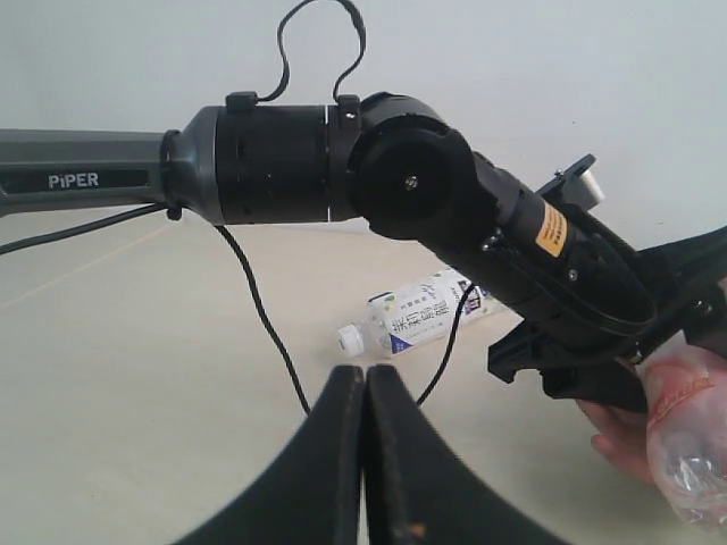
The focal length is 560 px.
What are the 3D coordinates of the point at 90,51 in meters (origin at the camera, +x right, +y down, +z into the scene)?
(-0.483, -0.355, 1.009)

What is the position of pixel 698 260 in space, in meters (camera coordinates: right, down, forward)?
(0.178, 0.006, 0.299)

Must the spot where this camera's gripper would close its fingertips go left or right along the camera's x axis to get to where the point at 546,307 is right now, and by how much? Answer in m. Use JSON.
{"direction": "right", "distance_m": 0.094}

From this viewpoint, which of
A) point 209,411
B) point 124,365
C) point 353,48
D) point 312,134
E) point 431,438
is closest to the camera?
point 431,438

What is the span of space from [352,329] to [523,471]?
0.681ft

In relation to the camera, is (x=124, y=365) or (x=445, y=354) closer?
(x=445, y=354)

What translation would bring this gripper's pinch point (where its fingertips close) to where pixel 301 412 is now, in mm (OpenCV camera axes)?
(-56, 116, 396)

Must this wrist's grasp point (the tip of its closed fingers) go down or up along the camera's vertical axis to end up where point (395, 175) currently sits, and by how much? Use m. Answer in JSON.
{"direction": "up", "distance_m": 0.068}

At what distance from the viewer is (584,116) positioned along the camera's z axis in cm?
64.6

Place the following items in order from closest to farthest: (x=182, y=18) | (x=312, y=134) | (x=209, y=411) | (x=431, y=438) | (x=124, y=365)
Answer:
(x=431, y=438) < (x=312, y=134) < (x=209, y=411) < (x=124, y=365) < (x=182, y=18)

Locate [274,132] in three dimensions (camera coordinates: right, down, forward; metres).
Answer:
(-0.041, -0.055, 0.262)

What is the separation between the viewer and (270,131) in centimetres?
26.2

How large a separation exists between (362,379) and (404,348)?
0.459 metres

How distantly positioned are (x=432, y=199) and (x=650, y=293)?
0.453ft

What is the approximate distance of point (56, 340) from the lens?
28.53 inches

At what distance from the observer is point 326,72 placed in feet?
2.594

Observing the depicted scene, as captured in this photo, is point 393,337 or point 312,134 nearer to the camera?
point 312,134

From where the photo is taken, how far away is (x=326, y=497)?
2.74 inches

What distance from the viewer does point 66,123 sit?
115.8 centimetres

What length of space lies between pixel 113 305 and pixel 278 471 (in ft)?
2.599

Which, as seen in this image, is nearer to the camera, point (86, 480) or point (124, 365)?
point (86, 480)

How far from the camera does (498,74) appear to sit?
2.209ft

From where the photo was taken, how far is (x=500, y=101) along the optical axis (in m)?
0.688

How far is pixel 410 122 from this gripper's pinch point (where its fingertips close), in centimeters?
16.7

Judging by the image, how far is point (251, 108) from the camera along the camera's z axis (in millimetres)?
269

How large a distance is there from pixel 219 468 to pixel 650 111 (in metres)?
0.559

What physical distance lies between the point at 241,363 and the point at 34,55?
86.1 centimetres
